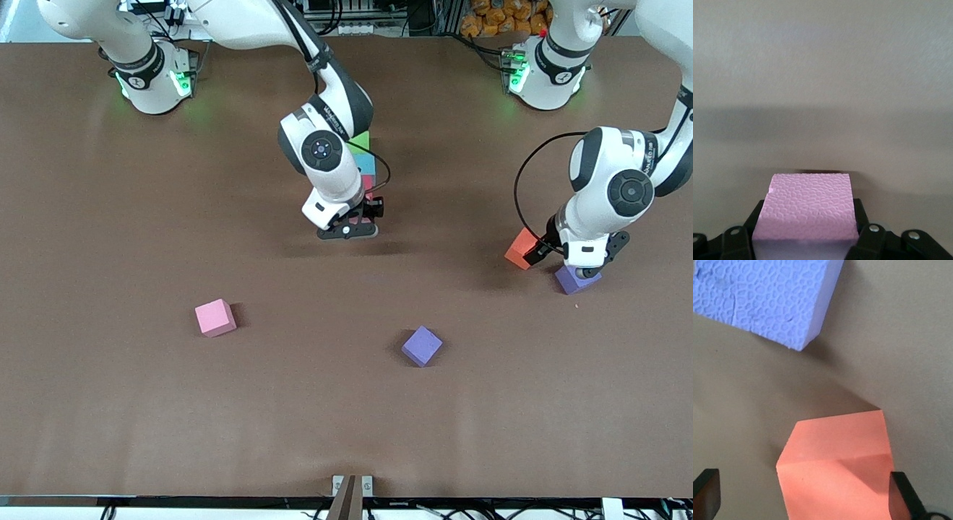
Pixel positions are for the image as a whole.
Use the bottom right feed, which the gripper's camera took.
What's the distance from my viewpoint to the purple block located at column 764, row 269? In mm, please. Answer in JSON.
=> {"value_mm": 126}
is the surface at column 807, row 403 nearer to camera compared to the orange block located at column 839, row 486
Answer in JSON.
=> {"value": false}
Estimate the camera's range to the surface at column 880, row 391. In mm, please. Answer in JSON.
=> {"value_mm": 200}
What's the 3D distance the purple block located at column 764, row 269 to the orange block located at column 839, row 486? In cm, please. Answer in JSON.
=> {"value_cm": 11.6}
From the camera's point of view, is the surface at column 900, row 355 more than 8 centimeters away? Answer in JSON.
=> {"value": true}
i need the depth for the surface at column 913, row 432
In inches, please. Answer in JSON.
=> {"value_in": 8.1}
